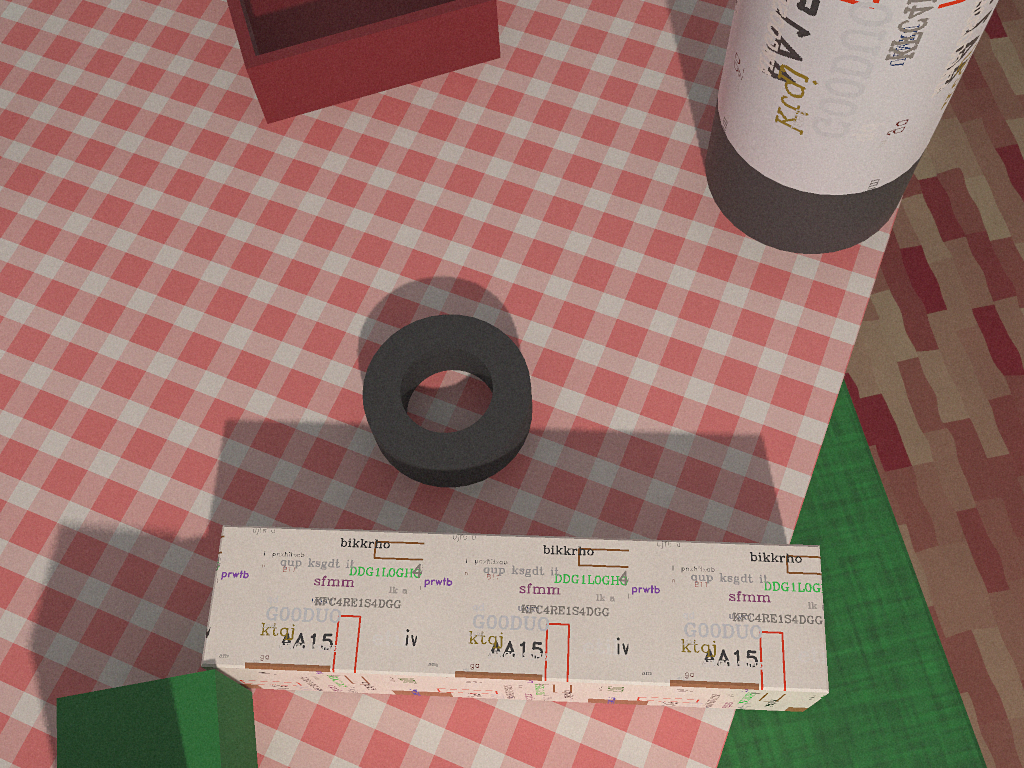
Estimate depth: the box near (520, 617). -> 33.4 cm
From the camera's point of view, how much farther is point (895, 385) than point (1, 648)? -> 96.0 cm
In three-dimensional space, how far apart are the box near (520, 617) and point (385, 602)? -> 4.1 cm
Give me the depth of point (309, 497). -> 39.4 cm
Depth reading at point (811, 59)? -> 33.4 cm
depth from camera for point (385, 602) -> 33.7 cm
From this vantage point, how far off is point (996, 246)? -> 140.7 cm
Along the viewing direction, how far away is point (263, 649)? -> 33.3 cm
